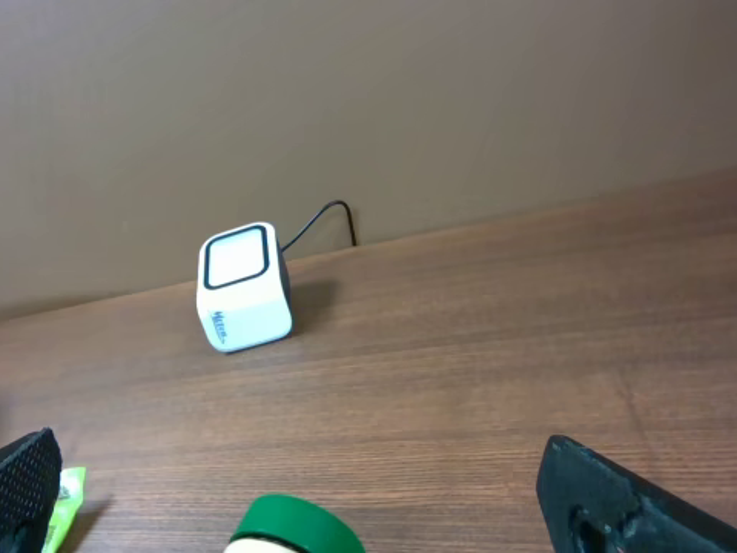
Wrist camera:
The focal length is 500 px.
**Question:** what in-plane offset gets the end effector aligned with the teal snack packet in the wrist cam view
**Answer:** Left by 17.4 centimeters, down by 22.6 centimeters.

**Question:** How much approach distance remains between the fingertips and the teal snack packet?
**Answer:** 20.9 centimeters.

